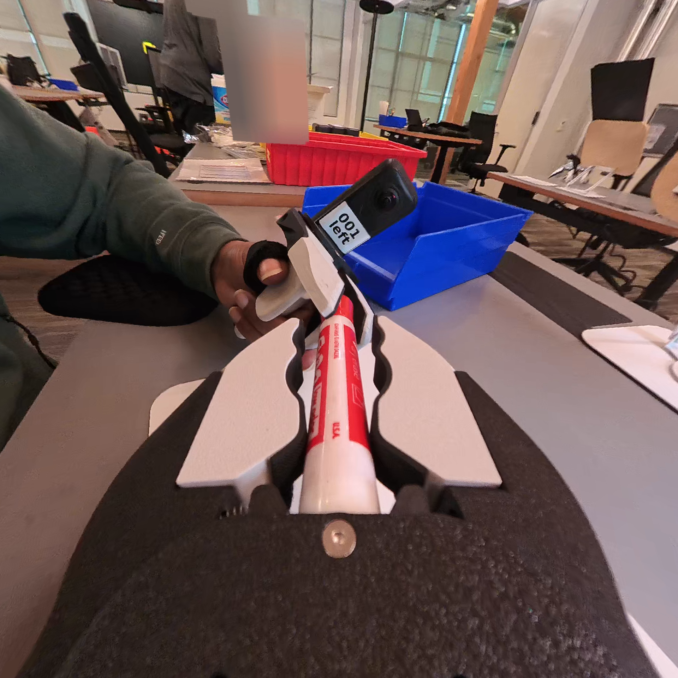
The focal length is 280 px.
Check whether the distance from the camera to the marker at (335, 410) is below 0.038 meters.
No.

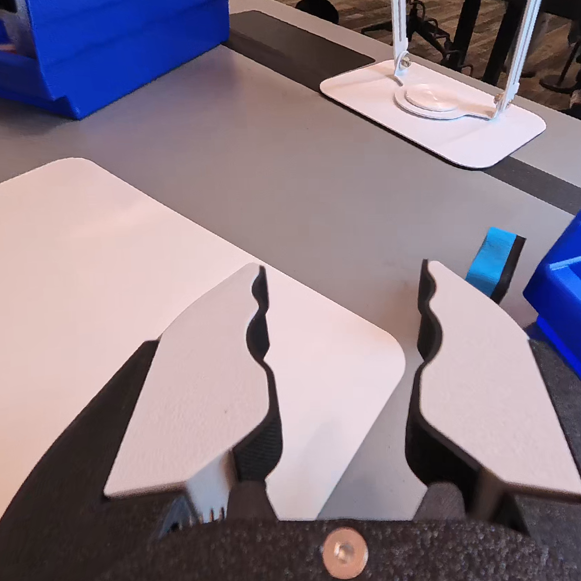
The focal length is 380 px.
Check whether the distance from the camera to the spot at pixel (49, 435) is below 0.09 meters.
No.

